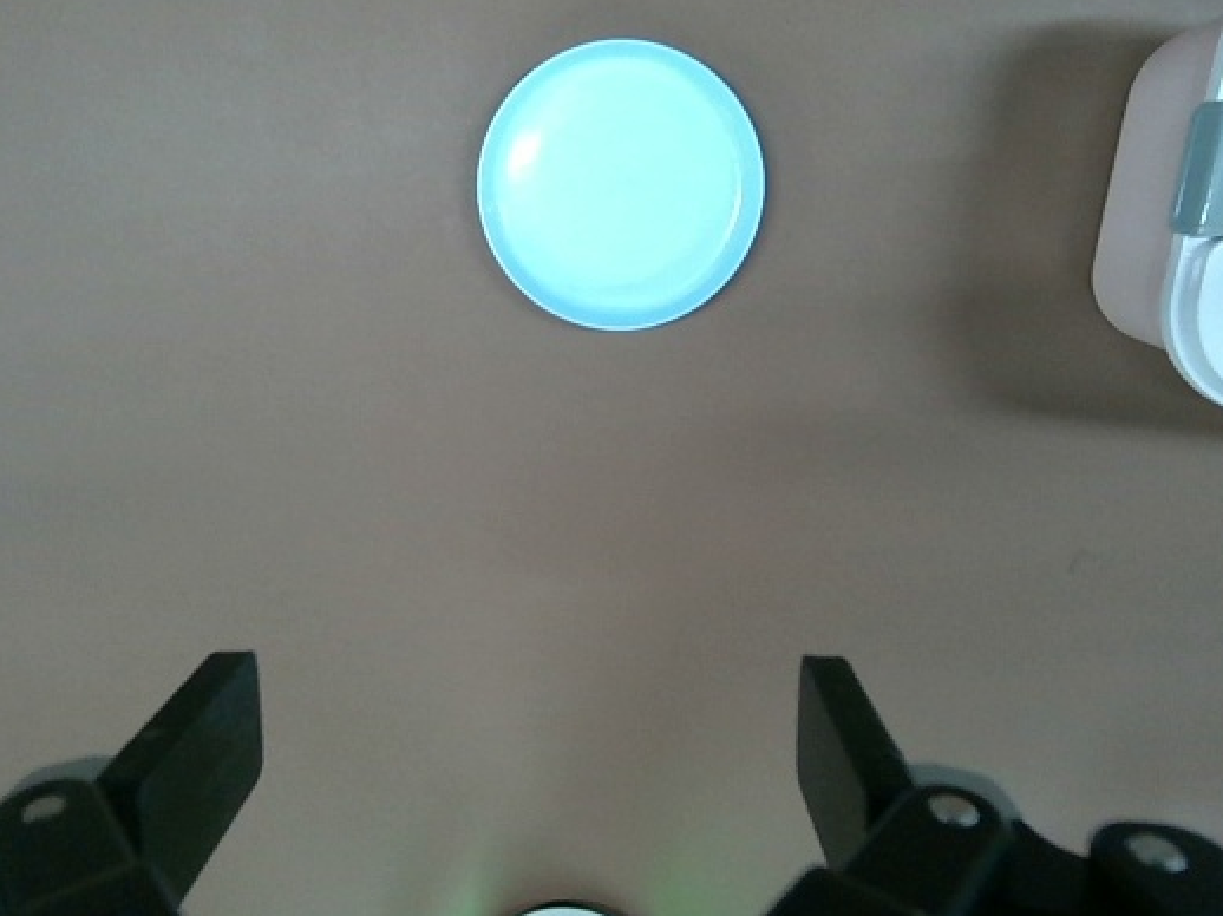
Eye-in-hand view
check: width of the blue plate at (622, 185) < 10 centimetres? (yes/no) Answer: no
